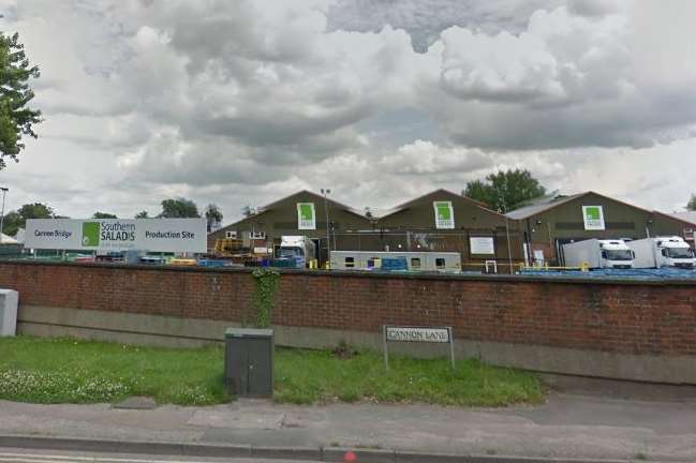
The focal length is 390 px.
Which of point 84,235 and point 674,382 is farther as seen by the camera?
point 84,235

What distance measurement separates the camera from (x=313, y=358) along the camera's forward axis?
870 centimetres

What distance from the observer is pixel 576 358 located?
7801 millimetres

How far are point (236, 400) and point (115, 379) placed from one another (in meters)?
2.32

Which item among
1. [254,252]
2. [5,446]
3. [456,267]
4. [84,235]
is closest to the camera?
[5,446]

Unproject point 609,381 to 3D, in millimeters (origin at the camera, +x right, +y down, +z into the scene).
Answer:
(5142, 2940, 7605)

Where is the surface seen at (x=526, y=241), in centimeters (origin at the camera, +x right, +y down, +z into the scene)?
(2100, 120, 4566)

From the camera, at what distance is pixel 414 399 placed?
686cm

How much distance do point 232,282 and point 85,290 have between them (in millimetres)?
4823

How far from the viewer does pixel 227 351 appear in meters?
6.86

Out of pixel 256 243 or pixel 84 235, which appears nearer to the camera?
pixel 84 235

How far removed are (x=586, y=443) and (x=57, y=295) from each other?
531 inches

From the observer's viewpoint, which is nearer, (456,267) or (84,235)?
(84,235)

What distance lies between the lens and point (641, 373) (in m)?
7.40

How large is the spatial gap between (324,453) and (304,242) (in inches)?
1219

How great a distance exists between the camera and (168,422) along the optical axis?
5.66m

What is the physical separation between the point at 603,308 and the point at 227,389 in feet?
24.1

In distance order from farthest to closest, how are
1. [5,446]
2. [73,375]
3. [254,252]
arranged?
1. [254,252]
2. [73,375]
3. [5,446]

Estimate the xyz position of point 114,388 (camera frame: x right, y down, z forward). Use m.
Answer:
(-4.01, 2.70, 6.64)

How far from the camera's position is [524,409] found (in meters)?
6.59

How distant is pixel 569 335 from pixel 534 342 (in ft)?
2.24

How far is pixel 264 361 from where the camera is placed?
6809 mm

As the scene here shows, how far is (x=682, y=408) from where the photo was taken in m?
6.79
